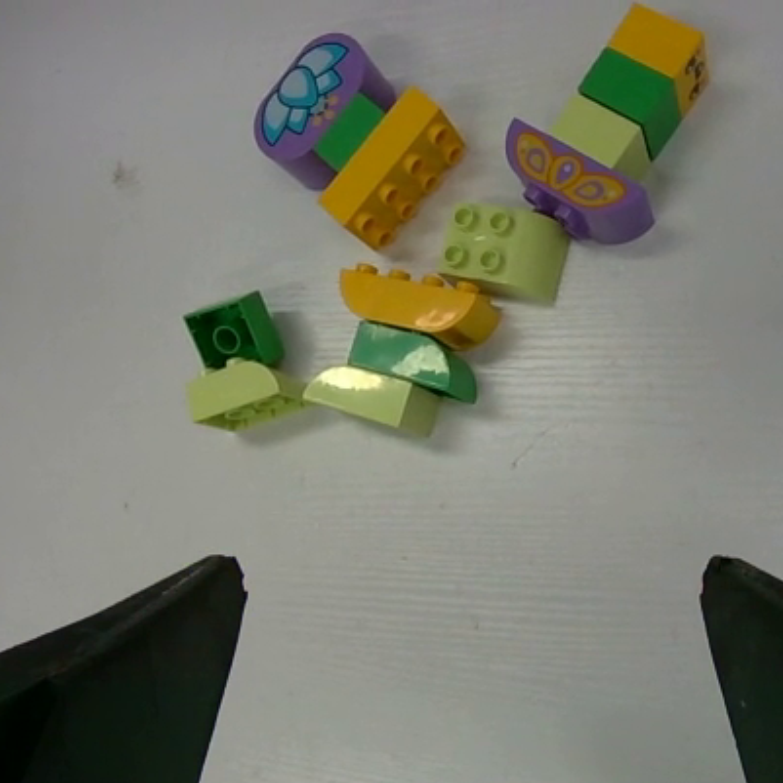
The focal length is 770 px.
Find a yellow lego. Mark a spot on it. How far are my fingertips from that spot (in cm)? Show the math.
Where the fingertips would meet: pixel (467, 573), depth: about 14.9 cm
Yellow lego: pixel (407, 155), depth: about 31.9 cm
Ahead = object depth - fingertip depth = 31.9 - 14.9 = 17.0 cm
Right of the fingertips: about -2.5 cm
Down from the fingertips: about -15.0 cm
Straight-line distance = sqrt(ahead^2 + right^2 + down^2) = sqrt(17.0^2 + (-2.5)^2 + (-15.0)^2) = 22.8 cm
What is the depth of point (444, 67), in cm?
34.9
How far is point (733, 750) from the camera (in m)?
0.279
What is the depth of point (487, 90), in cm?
34.1
